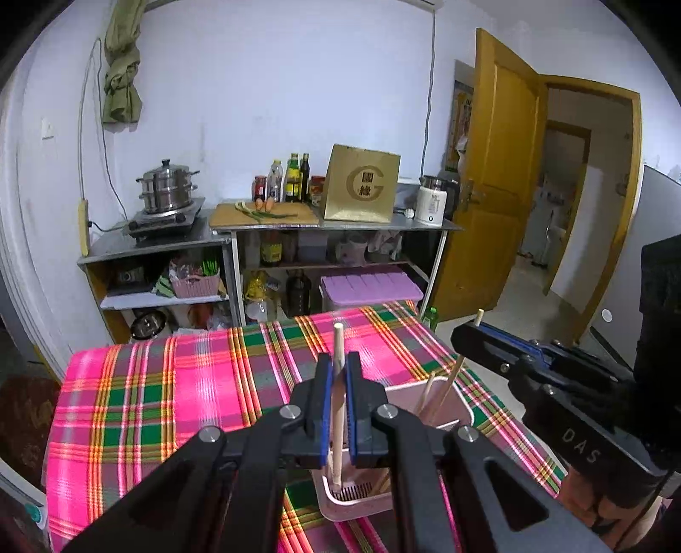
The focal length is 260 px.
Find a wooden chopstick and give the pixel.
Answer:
(336, 426)

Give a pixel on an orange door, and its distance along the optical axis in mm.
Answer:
(493,170), 1199 mm

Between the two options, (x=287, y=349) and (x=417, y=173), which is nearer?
(x=287, y=349)

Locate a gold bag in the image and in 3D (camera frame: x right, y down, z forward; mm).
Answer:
(361,189), at (99, -413, 999)

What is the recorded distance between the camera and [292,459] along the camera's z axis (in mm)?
66

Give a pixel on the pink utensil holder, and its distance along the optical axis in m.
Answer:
[408, 394], 0.245 m

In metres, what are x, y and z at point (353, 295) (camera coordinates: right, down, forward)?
(0.081, 0.013, 1.327)

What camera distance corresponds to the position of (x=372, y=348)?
47.8 cm

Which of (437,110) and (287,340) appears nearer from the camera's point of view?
(287,340)

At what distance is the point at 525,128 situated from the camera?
1091mm

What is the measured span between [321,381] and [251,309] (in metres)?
1.275

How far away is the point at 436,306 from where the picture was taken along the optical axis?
1.587 meters

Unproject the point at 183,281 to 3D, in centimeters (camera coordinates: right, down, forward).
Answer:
(-63.4, -4.4, 95.1)

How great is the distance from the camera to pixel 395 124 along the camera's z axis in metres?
1.279

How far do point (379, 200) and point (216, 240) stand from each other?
675 millimetres

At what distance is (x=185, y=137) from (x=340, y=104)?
83.5 centimetres

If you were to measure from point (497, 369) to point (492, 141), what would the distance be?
1.536 meters

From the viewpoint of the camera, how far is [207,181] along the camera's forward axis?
1164mm

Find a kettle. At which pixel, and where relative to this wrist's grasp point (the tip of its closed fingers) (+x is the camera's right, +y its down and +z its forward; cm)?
(431, 204), offset (44.5, -44.6, 99.6)

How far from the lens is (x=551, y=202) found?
2.729 meters

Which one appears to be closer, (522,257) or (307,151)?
(307,151)

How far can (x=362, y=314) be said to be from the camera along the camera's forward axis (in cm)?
56.8

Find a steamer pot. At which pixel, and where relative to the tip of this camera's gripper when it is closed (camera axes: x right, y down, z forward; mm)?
(168,187), offset (-695, -467, 726)
